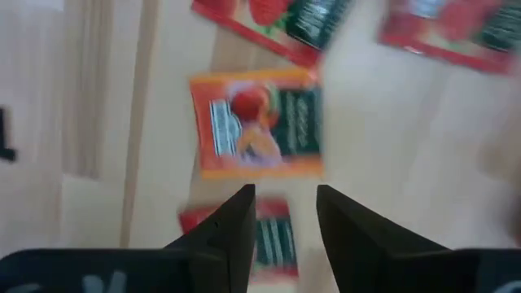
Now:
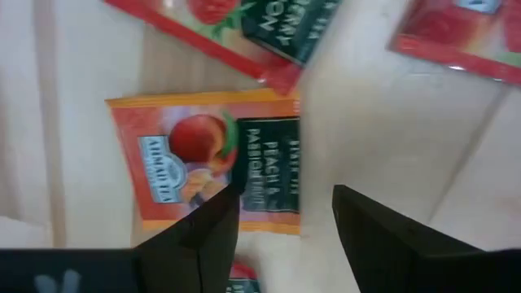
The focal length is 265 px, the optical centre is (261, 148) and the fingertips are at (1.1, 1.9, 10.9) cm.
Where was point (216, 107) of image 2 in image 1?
[265, 80]
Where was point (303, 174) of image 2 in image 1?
[322, 129]
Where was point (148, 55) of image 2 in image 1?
[218, 46]
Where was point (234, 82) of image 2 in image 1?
[276, 64]
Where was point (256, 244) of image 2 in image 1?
[288, 188]
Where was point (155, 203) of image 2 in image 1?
[215, 154]
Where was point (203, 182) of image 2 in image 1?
[254, 136]
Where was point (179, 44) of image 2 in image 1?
[241, 38]
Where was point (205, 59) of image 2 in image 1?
[258, 48]
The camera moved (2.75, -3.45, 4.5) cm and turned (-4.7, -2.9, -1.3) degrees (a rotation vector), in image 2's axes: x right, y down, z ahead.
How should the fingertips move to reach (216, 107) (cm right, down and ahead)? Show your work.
In image 1: (265, 80)
Lens distortion: small
With the camera's turn undone = (265, 80) rotated by (4.7, 2.9, 1.3) degrees = (281, 56)
Parallax in x = 281 - 216 = 65 px
Pixels from centre = 281 - 261 = 20 px
Depth = (focal length * move right - pixels from centre * move ahead) / parallax = (265 * 2.75 - 20 * 4.5) / 65 = (728.75 - 90) / 65 = 638.75 / 65 = 9.8 cm
Right of the camera = (x - centre x) * depth / focal length = (216 - 261) * 9.8 / 265 = -1.7 cm
Down from the camera = (y - centre y) * depth / focal length = (107 - 148) * 9.8 / 265 = -1.5 cm
Offset = (right, down, depth) - fingertips = (-1.7, -1.5, 9.8) - (1.1, 1.9, 10.9) = (-2.8, -3.4, -1.1) cm
Between the fingers? no
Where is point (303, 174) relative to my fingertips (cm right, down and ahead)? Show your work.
In image 1: (322, 129)
Lens distortion: small
With the camera's turn undone = (322, 129) rotated by (4.7, 2.9, 1.3) degrees = (338, 108)
Parallax in y = 108 - 174 = -66 px
Pixels from centre = 108 - 148 = -40 px
Depth = (focal length * move down - pixels from centre * move ahead) / parallax = (265 * (-3.45) - (-40) * 4.5) / (-66) = (-914.25 - (-180)) / (-66) = -734.25 / (-66) = 11.1 cm
Right of the camera = (x - centre x) * depth / focal length = (303 - 261) * 11.1 / 265 = 1.8 cm
Down from the camera = (y - centre y) * depth / focal length = (174 - 148) * 11.1 / 265 = 1.1 cm
Offset = (right, down, depth) - fingertips = (1.8, 1.1, 11.1) - (1.1, 1.9, 10.9) = (0.7, -0.8, 0.2) cm
Between the fingers? yes
